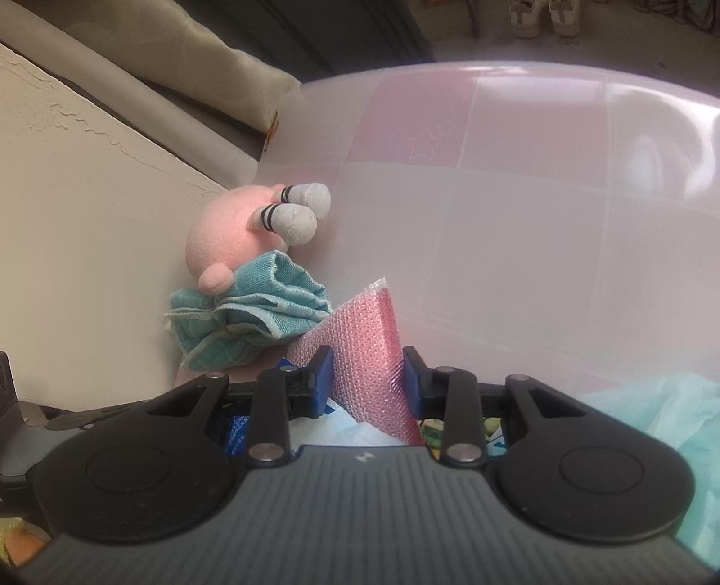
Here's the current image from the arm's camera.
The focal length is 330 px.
Depth comparison of the point at (233, 117) and the point at (191, 318): the farther is the point at (233, 117).
From the viewpoint of this photo, the point at (433, 312) is nineteen centimetres away.
Seen from the camera, of the point at (395, 278) and the point at (256, 435) the further one is the point at (395, 278).
